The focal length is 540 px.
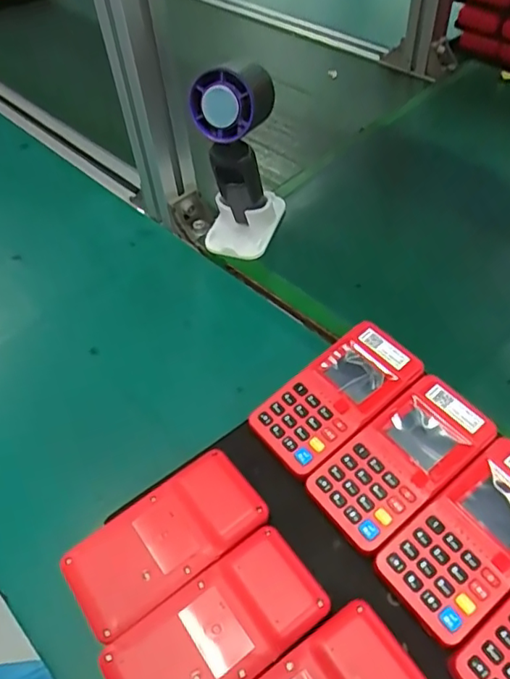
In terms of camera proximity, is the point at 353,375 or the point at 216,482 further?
the point at 353,375

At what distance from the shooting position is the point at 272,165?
0.701 meters

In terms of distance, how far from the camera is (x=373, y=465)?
0.355 metres

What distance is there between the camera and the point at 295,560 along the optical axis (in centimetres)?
32.3

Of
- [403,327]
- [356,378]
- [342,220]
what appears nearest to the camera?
[356,378]

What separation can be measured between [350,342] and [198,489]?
0.157m

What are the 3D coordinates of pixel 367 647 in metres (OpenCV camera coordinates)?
(0.061, 0.166, 0.291)

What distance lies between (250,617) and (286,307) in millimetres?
267

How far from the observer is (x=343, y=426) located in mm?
374

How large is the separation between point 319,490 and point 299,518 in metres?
0.026

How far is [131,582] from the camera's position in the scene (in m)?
0.320

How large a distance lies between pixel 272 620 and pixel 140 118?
1.704 ft

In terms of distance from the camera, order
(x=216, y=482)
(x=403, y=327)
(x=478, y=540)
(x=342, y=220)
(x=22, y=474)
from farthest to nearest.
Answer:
(x=403, y=327)
(x=342, y=220)
(x=22, y=474)
(x=216, y=482)
(x=478, y=540)

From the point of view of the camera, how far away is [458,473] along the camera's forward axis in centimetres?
34.3

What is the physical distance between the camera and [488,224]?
749mm

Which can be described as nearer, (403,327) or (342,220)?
(342,220)

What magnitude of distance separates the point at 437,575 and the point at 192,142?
497mm

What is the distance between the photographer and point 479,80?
759 mm

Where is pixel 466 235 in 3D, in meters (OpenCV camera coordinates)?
(0.291, -0.143, 0.746)

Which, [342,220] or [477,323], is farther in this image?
[477,323]

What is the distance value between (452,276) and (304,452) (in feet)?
1.576

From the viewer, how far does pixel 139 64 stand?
0.556 meters

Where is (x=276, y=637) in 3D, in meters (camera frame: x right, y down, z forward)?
(0.012, 0.165, 0.299)
